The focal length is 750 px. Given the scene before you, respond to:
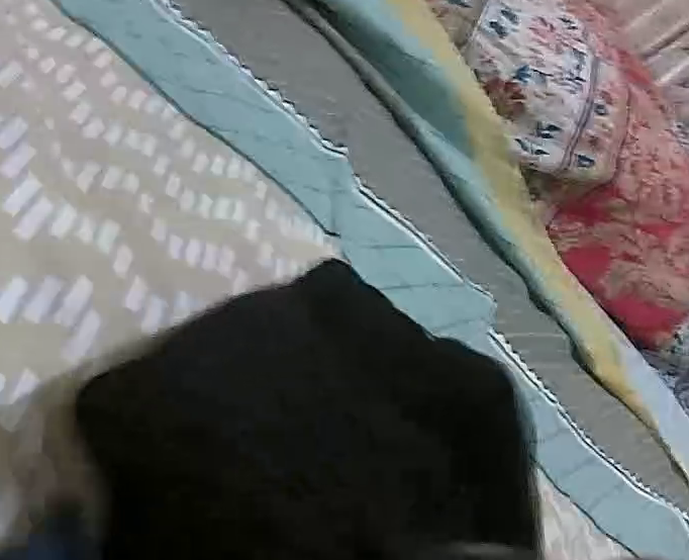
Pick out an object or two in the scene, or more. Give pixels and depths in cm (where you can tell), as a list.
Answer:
- black pants [308,434]
- red patchwork quilt [617,178]: 62.9 cm

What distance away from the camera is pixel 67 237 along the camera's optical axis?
0.188 meters

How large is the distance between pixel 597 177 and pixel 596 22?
0.262 m

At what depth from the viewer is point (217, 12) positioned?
400mm

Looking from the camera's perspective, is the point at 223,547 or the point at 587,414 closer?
the point at 223,547

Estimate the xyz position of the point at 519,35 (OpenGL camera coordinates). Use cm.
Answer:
(14.5, 19.6, -57.3)

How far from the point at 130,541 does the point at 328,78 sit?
1.224ft

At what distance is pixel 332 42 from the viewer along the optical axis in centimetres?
48.8

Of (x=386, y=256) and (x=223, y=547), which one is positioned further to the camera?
(x=386, y=256)

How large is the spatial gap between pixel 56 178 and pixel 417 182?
31.1 centimetres

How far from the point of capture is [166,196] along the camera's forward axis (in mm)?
246

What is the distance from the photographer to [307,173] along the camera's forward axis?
0.358 metres

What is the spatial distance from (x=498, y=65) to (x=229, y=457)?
0.497 metres

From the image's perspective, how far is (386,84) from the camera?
50.6cm

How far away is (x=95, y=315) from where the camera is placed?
17.8cm

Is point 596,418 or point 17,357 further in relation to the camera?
point 596,418

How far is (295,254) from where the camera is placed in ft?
0.967

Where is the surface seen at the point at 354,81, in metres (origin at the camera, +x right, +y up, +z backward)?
(0.009, 0.130, -0.482)
